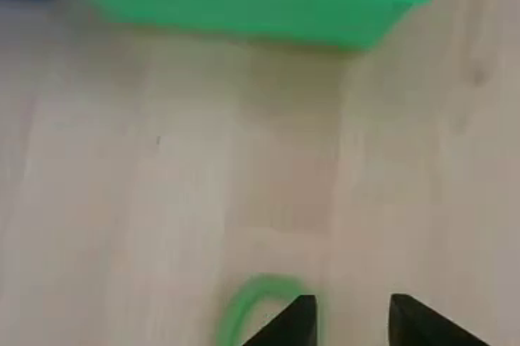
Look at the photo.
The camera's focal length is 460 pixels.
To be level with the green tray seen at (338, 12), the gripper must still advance 10.0 cm.
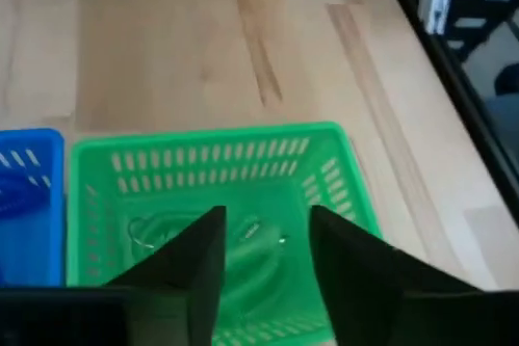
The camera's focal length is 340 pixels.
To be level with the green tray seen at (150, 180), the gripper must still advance 9.3 cm.
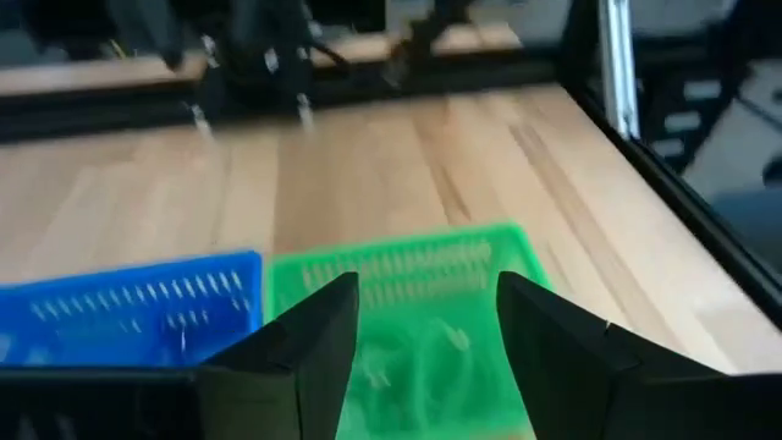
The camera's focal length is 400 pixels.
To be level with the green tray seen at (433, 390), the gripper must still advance 8.5 cm.
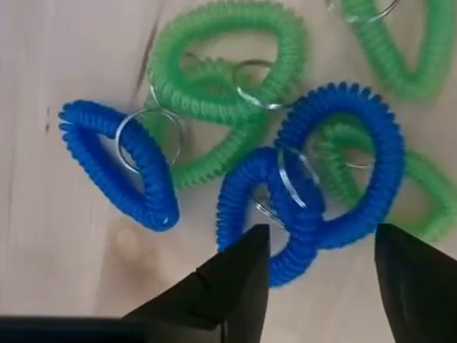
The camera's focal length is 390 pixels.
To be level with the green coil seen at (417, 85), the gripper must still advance 3.2 cm.
